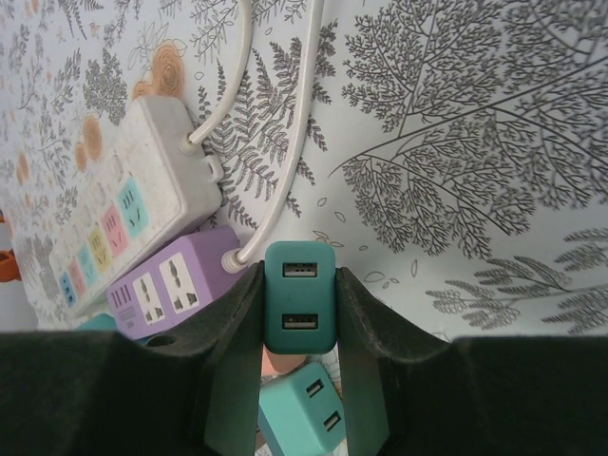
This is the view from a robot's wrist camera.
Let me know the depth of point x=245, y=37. 19.1cm
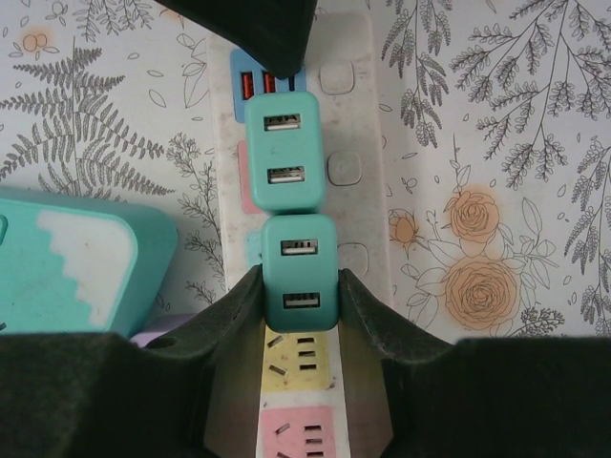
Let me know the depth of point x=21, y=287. 16.8cm
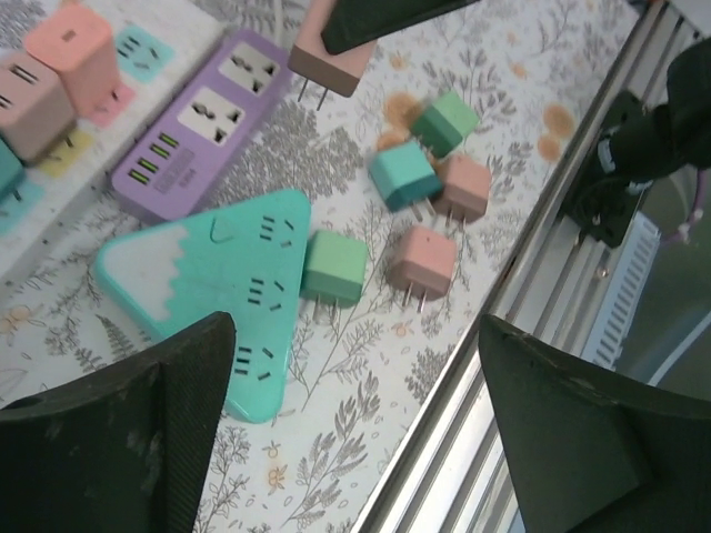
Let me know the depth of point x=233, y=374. 24.8cm
